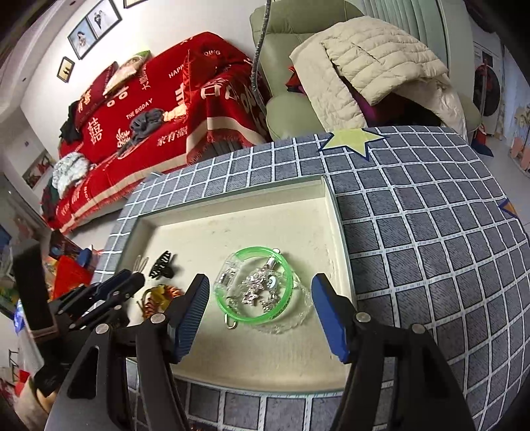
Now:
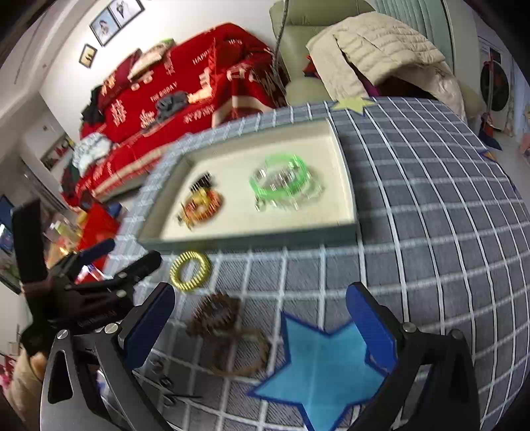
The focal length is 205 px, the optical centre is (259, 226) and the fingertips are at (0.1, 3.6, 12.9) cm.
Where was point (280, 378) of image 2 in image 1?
out of view
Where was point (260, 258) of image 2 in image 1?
[234, 392]
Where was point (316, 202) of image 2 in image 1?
[305, 324]
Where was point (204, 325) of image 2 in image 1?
out of view
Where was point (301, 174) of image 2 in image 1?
[285, 285]
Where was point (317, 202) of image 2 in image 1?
[306, 324]
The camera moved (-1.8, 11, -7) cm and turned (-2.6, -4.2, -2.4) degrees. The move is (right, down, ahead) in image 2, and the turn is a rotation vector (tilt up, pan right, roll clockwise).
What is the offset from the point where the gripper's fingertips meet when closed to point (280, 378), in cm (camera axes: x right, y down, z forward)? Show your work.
Match in image 1: out of view, so can't triangulate
Estimated depth ≈ 14.0 cm
Right of the camera ≈ 1.8 cm
Down from the camera ≈ 13.1 cm
From the fingertips = (right, down, depth) - fingertips = (1.8, 13.1, 14.0) - (0.1, 3.6, 12.9) = (1.7, 9.5, 1.1) cm
Would the fingertips close on that exact spot? no
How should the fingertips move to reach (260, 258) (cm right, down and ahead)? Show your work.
Match in image 1: (234, 392)
Lens distortion: too large to triangulate
Estimated depth ≈ 21.9 cm
Right of the camera = (x - centre x) × depth / focal length = (260 - 259) × 21.9 / 205 = 0.1 cm
Down from the camera = (y - centre y) × depth / focal length = (258 - 226) × 21.9 / 205 = 3.4 cm
From the fingertips = (right, down, depth) - fingertips = (0.1, 3.4, 21.9) - (0.1, 3.6, 12.9) = (0.0, -0.2, 9.0) cm
Would the fingertips close on that exact spot? no
